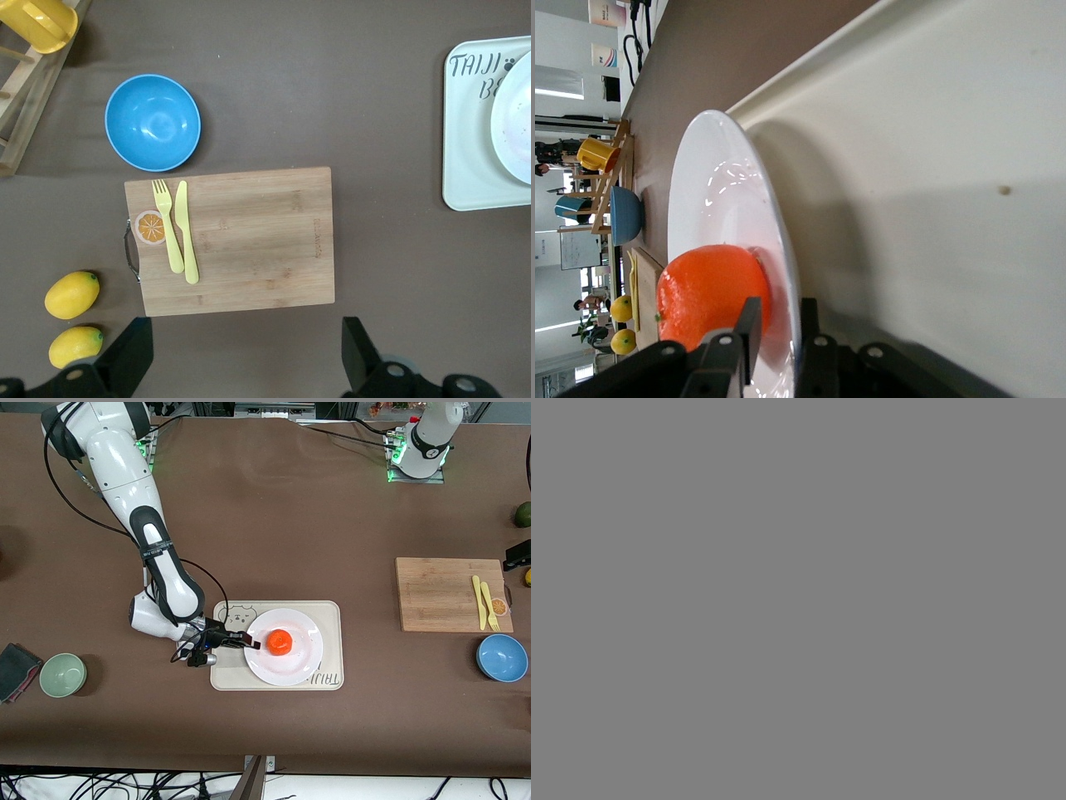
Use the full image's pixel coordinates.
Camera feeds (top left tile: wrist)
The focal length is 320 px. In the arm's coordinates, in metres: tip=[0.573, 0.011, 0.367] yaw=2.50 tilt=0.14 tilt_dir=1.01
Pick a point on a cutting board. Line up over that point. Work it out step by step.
Cutting board: at (240, 241)
Spot straight below the gripper: (258, 190)
Offset right in the image ≈ -0.032 m
Offset up in the image ≈ -0.081 m
Image right, in the arm's axes = (cos(yaw), sin(yaw)) = (cos(2.50), sin(2.50)) = (-0.801, 0.598)
Image up, in the arm's axes = (-sin(yaw), cos(yaw)) = (-0.598, -0.801)
Move = offset right × image right + offset up × image up = -0.032 × (-0.801, 0.598) + (-0.081) × (-0.598, -0.801) = (0.074, 0.046) m
Target = tip + move = (0.573, 0.011) + (0.074, 0.046) = (0.647, 0.057) m
Length of the move = √(0.074² + 0.046²) = 0.087 m
Already lined up (within 0.02 m)? 0.087 ≥ 0.02, so no
